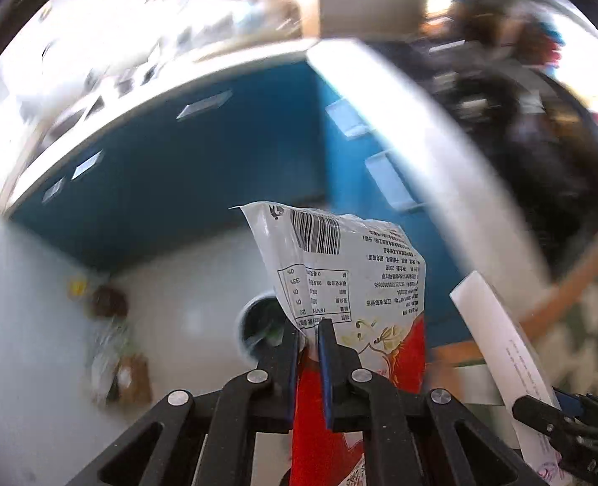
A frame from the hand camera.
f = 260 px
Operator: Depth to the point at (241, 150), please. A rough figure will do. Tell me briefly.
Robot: 817 mm from the camera.
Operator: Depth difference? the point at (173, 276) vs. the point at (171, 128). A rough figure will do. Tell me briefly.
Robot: Close to 508 mm.
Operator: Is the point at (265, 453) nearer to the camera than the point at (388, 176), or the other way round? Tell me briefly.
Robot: The point at (388, 176), it seems.
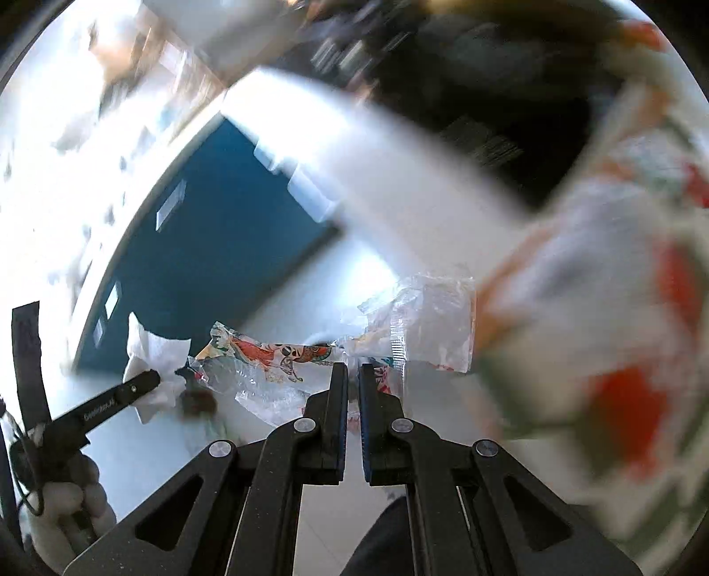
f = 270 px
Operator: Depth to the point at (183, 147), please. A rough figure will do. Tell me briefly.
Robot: 499 mm from the camera.
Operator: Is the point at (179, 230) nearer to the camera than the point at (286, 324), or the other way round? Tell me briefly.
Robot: The point at (179, 230), it seems.
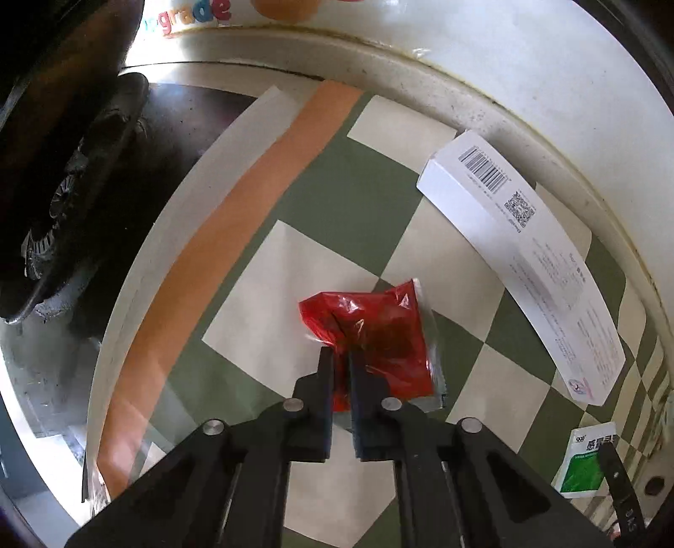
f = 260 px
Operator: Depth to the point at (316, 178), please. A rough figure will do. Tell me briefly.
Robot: 168 mm from the camera.
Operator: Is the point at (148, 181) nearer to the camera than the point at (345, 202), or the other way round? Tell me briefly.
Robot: The point at (345, 202), it seems.
